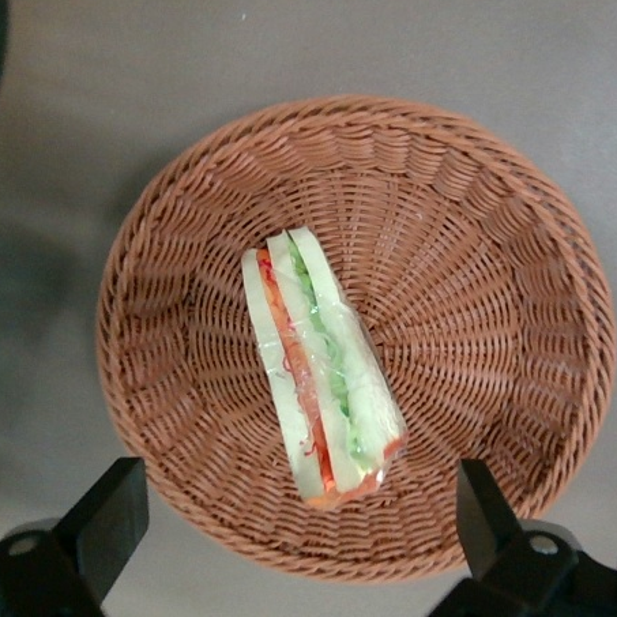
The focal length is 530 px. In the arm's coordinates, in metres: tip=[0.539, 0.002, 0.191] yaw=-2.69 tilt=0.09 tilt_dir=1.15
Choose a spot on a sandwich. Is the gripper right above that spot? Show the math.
Sandwich: pixel (320, 364)
Spot straight below the gripper: (334, 357)
Gap right in the picture ≈ -0.006 m
Gap up in the picture ≈ -0.004 m
Picture right, in the arm's axes = (cos(yaw), sin(yaw)) = (cos(-2.69), sin(-2.69)) = (-0.900, -0.436)
Picture up, in the arm's axes = (-sin(yaw), cos(yaw)) = (0.436, -0.900)
Move = gap right × picture right + gap up × picture up = -0.006 × (-0.900, -0.436) + (-0.004) × (0.436, -0.900) = (0.004, 0.006) m
Goal = tip + move = (0.539, 0.002) + (0.004, 0.006) = (0.543, 0.008) m
Length of the move = √(0.004² + 0.006²) = 0.007 m
Lined up (within 0.02 m)? 0.007 < 0.02, so yes
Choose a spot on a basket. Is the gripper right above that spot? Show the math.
Basket: pixel (492, 234)
Spot straight below the gripper: (334, 357)
Gap right in the picture ≈ 0.089 m
Gap up in the picture ≈ 0.053 m
Picture right, in the arm's axes = (cos(yaw), sin(yaw)) = (cos(-2.69), sin(-2.69)) = (-0.900, -0.436)
Picture up, in the arm's axes = (-sin(yaw), cos(yaw)) = (0.436, -0.900)
Move = gap right × picture right + gap up × picture up = 0.089 × (-0.900, -0.436) + 0.053 × (0.436, -0.900) = (-0.057, -0.087) m
Goal = tip + move = (0.539, 0.002) + (-0.057, -0.087) = (0.482, -0.085) m
Length of the move = √((-0.057)² + (-0.087)²) = 0.104 m
Lined up (within 0.02 m)? 0.104 ≥ 0.02, so no
